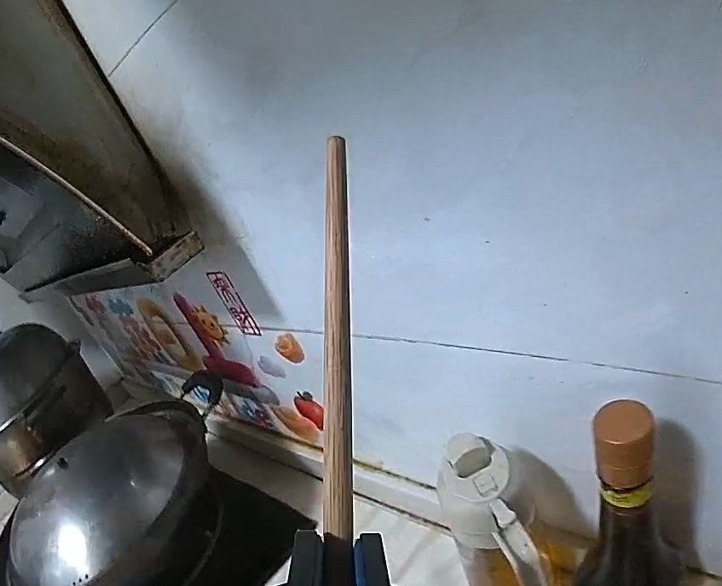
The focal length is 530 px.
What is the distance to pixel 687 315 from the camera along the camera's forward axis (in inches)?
9.11

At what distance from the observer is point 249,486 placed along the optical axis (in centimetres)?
69.0

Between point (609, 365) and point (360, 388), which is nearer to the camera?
point (609, 365)

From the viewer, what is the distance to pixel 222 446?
0.797 metres

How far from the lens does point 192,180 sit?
451 millimetres

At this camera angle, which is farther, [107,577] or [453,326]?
[107,577]

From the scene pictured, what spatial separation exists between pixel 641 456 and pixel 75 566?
0.561 m

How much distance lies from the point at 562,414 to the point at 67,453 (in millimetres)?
548

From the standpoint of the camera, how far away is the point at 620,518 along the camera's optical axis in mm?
251

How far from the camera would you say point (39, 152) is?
35.5 centimetres

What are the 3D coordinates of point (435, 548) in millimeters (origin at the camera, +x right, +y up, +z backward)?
(78, -255, -487)

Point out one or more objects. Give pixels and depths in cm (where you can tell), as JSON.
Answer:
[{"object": "clear plastic oil jug", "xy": [499, 533]}, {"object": "brown cap", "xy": [625, 445], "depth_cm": 22.7}]

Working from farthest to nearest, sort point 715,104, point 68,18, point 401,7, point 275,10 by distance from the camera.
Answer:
point 68,18 → point 275,10 → point 401,7 → point 715,104

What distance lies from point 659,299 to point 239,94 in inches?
11.46

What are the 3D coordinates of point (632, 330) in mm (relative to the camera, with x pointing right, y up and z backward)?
(147, -14, -261)

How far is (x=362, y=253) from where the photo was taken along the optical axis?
14.59 inches

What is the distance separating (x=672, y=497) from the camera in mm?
297

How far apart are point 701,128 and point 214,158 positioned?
347mm
